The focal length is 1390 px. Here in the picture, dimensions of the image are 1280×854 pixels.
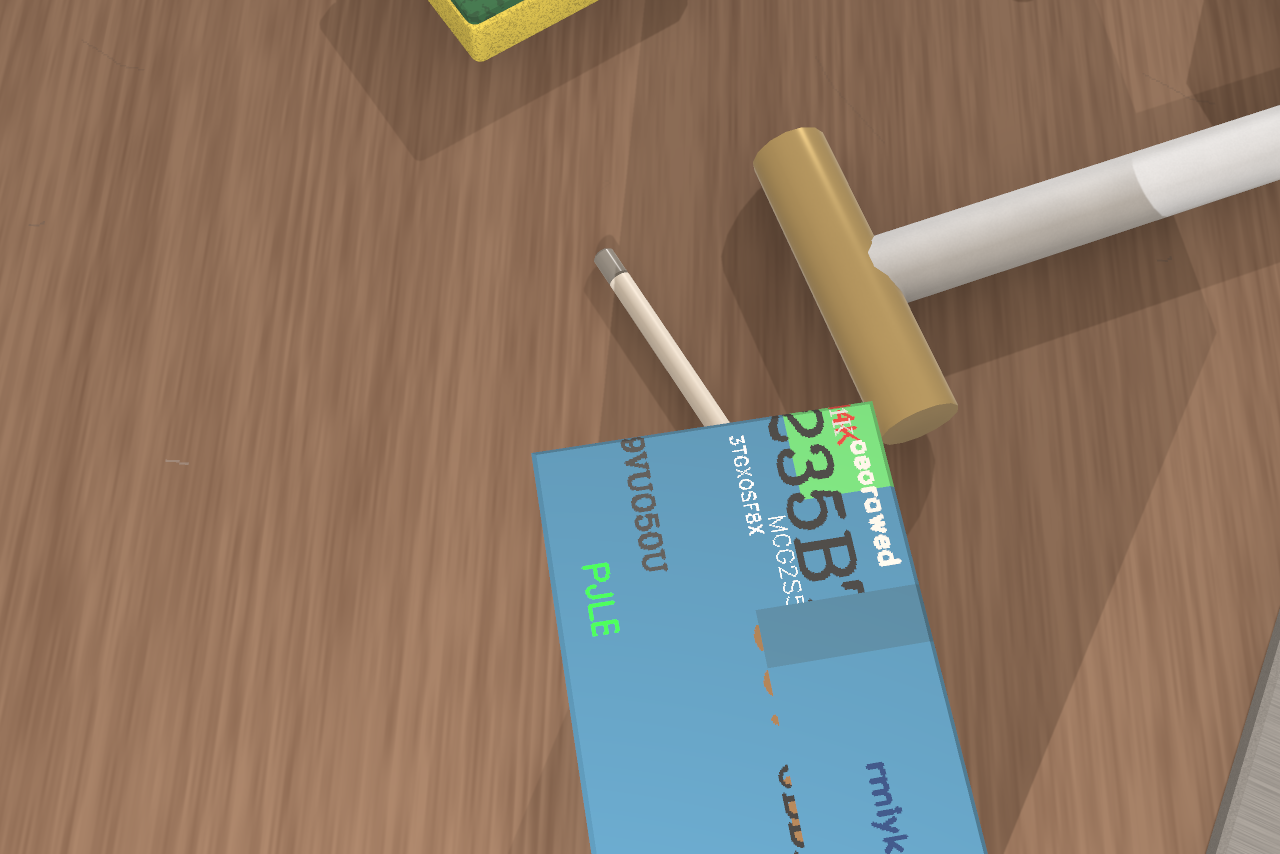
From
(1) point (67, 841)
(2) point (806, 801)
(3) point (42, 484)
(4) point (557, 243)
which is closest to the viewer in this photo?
(2) point (806, 801)

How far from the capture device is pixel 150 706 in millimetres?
421

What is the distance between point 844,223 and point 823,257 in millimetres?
14

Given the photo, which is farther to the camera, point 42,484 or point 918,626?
point 42,484

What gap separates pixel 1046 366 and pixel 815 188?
9.9cm

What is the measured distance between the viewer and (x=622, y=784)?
0.211m

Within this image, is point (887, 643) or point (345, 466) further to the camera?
point (345, 466)

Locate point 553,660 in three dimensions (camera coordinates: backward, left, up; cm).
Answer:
(-42.8, 2.7, -7.2)

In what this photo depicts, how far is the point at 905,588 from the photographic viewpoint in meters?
0.224

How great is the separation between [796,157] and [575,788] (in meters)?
0.219

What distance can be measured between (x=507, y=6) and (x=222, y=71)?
0.110m

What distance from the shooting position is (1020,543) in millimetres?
445

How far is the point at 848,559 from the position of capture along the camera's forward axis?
8.89 inches

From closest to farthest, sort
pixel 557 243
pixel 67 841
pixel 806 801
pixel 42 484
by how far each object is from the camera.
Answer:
pixel 806 801, pixel 67 841, pixel 42 484, pixel 557 243

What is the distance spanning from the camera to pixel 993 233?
460mm

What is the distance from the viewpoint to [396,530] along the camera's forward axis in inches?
17.46

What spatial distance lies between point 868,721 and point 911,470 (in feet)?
0.808

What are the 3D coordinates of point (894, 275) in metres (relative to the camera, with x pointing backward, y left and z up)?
(-0.455, -0.084, 0.050)

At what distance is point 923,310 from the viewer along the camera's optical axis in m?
0.477

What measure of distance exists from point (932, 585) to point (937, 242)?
0.370 ft

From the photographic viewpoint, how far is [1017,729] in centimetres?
42.2

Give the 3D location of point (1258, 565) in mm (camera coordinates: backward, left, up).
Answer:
(-443, -198, -44)
